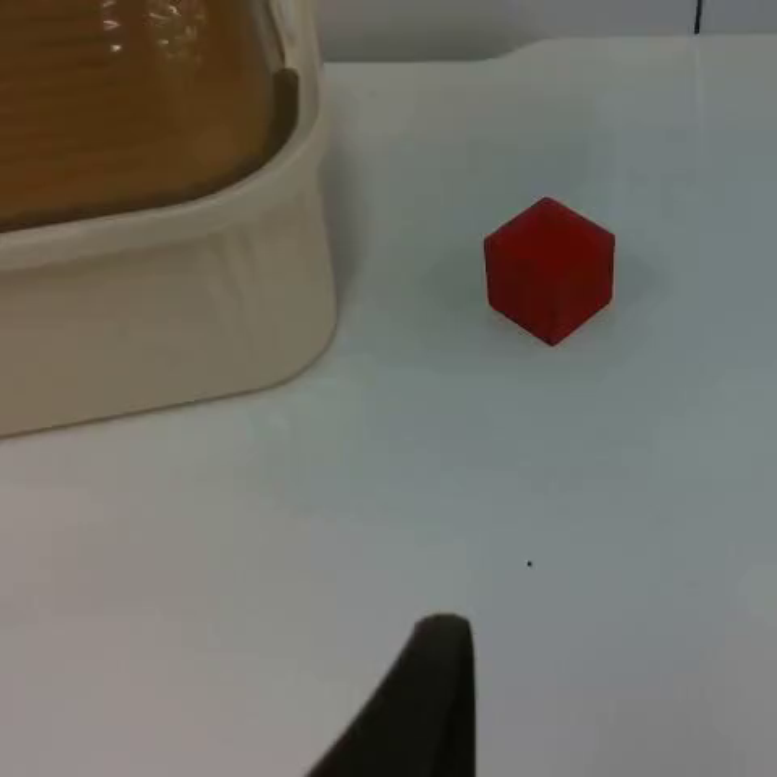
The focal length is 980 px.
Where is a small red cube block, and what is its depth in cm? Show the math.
Location: (549, 269)
Endpoints: (494, 232), (605, 306)
Span in the image = √((605 − 494)² + (306 − 232)²) = 133 px
Actual span ≈ 7.3 cm
Depth = focal length × actual span / span in the image = 980 × 7.3 / 133 = 53.8 cm
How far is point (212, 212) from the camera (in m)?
0.408
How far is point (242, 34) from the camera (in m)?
0.421
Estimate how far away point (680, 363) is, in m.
0.518
